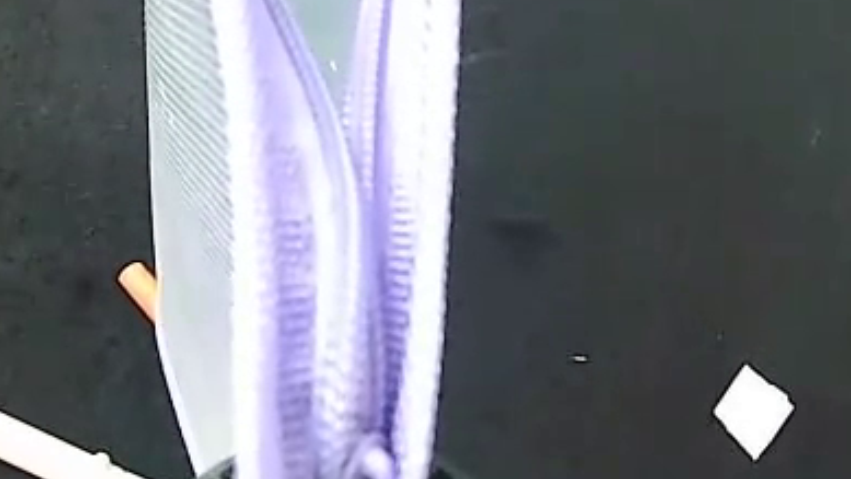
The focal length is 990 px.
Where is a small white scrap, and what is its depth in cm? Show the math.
Location: (753, 412)
Endpoints: (732, 439), (772, 384)
Size in the image = sqrt((772 - 732)**2 + (439 - 384)**2) = 68 px
Physical size ~ 2.3 cm
Depth = focal length * physical size / size in the image = 990 * 2.3 / 68 = 33.5 cm
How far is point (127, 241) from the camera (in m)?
0.319
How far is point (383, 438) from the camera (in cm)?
11.1
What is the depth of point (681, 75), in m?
0.350
